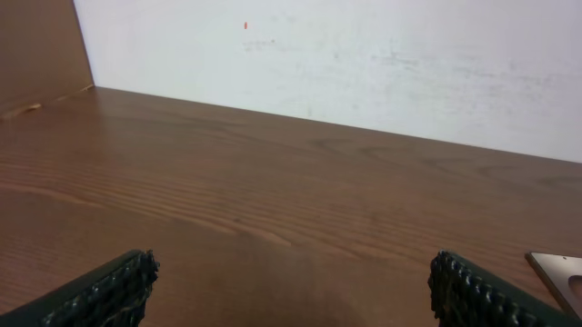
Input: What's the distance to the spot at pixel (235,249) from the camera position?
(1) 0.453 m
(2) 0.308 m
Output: (2)
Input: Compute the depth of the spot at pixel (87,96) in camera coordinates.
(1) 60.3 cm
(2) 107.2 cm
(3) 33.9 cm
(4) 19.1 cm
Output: (1)
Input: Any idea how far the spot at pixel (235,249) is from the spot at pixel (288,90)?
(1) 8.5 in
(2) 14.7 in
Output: (2)
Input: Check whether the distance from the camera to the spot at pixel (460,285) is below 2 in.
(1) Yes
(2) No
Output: (2)
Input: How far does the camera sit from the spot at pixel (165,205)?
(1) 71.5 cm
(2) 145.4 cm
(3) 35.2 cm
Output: (3)
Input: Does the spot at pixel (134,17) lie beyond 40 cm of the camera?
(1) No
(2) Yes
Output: (2)
